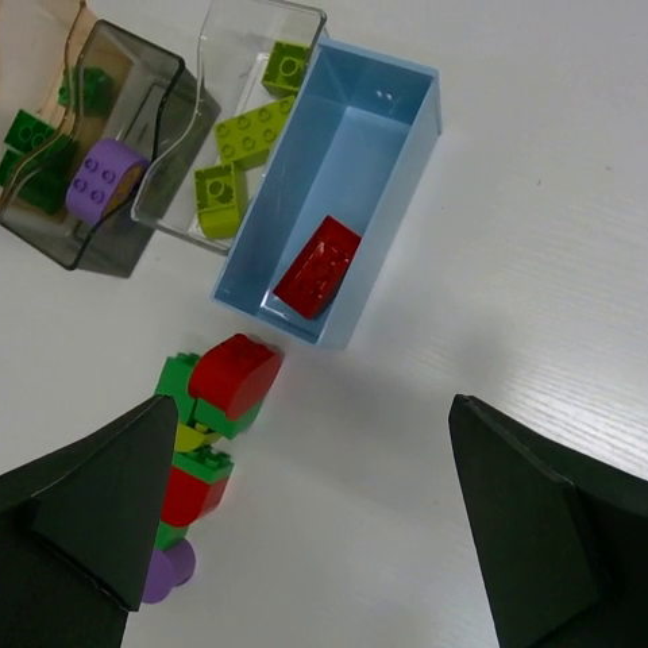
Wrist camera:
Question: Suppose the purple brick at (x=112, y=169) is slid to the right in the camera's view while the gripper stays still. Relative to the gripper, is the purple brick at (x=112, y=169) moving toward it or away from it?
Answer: toward it

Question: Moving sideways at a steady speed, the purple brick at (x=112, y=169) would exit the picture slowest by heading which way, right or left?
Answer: right

